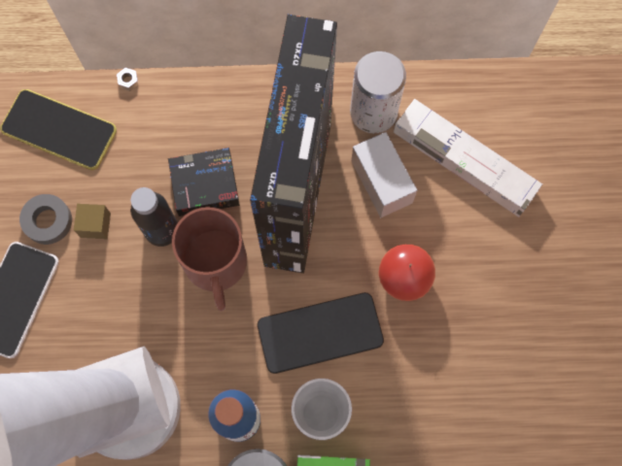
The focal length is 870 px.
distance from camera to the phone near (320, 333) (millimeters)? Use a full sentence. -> From where the picture was taken, the phone near (320, 333) is about 1128 millimetres away.
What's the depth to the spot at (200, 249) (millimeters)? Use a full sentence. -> The distance between the camera and the spot at (200, 249) comes out to 1162 millimetres.
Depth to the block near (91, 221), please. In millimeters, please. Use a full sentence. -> Looking through the camera, the block near (91, 221) is about 1137 millimetres away.
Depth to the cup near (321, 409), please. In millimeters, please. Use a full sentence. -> The estimated depth of the cup near (321, 409) from the camera is 1106 millimetres.
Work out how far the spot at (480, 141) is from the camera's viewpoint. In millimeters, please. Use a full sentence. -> Measured from the camera, the spot at (480, 141) is 1208 millimetres away.
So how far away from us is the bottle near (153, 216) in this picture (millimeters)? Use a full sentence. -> Looking through the camera, the bottle near (153, 216) is about 1063 millimetres away.
